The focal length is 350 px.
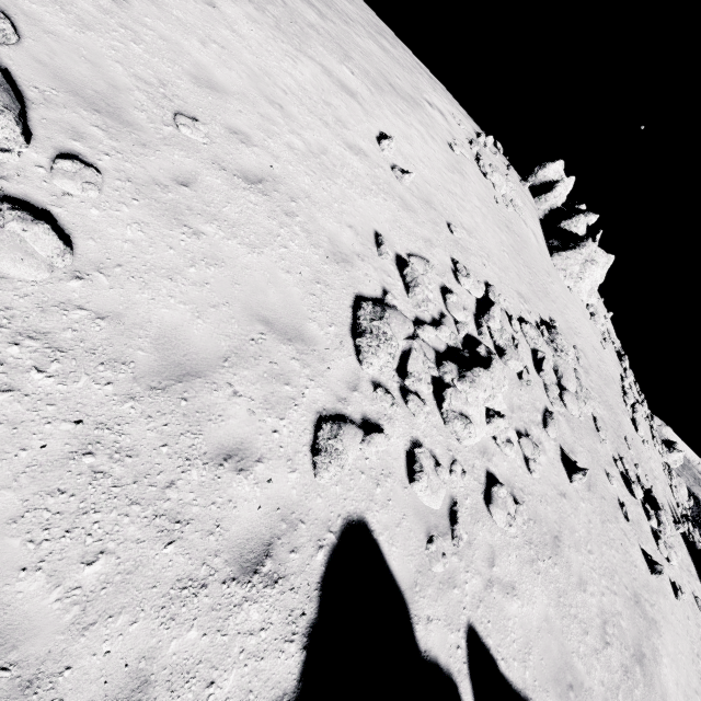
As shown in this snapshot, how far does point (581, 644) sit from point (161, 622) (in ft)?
28.2

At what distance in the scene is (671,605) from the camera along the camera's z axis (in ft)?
41.9

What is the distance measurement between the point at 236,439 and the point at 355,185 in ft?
23.9

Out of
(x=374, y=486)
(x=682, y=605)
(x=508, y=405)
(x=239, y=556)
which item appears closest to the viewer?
(x=239, y=556)

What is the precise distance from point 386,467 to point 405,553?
4.05 feet

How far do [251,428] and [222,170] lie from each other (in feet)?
14.9

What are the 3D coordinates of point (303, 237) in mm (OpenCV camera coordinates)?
(-899, -2188, 6766)

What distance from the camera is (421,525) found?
221 inches

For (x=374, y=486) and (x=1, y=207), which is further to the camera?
(x=374, y=486)

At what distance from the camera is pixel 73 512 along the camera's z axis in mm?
2975

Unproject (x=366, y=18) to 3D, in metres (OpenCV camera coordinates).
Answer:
(0.72, -15.09, 15.91)

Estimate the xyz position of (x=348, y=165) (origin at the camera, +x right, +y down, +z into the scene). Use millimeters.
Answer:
(-43, -4830, 9172)

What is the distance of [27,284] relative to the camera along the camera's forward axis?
346cm

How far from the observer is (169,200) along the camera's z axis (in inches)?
199

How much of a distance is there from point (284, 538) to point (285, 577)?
15.3 inches

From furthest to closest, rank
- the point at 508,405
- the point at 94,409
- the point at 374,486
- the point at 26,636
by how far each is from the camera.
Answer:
1. the point at 508,405
2. the point at 374,486
3. the point at 94,409
4. the point at 26,636

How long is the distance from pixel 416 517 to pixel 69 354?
512cm

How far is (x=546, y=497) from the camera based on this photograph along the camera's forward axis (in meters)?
8.95

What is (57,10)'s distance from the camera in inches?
205

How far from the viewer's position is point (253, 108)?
294 inches

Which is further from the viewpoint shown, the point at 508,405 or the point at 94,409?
the point at 508,405

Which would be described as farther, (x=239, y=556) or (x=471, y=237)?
(x=471, y=237)

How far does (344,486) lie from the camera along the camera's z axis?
16.1 ft
